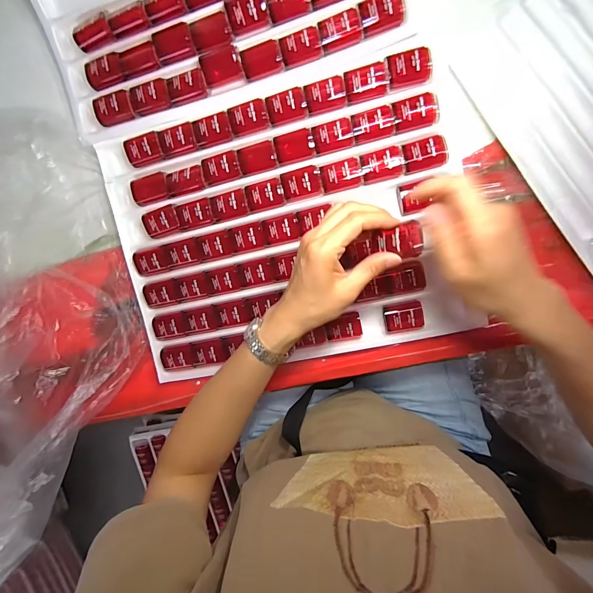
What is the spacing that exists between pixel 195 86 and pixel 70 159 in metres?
0.186

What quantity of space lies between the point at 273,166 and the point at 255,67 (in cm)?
10.4

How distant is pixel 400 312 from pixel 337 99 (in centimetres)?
23.5

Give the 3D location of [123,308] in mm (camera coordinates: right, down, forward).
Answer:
(-225, 16, 419)

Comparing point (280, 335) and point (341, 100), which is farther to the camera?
point (341, 100)

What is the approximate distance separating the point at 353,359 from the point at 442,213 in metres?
0.205

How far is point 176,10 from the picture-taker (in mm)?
344

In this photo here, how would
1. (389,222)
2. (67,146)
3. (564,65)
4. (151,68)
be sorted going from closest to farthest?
1. (389,222)
2. (564,65)
3. (151,68)
4. (67,146)

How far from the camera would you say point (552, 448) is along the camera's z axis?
674mm

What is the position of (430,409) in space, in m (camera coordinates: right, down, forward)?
(0.178, 0.151, 0.428)

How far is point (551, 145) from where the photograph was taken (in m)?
0.323

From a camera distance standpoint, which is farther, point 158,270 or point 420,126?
point 158,270

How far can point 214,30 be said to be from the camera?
0.342 m

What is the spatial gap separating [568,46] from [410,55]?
0.498 ft

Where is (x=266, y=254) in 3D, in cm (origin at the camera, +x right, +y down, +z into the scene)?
(-3.5, -4.9, 37.4)

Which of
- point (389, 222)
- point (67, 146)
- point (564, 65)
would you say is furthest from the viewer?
point (67, 146)

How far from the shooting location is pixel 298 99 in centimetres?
33.9

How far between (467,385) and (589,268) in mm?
205

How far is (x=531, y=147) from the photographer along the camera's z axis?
325 mm

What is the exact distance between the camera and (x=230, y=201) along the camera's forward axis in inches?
14.17

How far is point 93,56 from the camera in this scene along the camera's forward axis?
1.198 ft

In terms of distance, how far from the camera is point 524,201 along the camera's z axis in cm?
33.9

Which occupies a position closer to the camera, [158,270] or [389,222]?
[389,222]
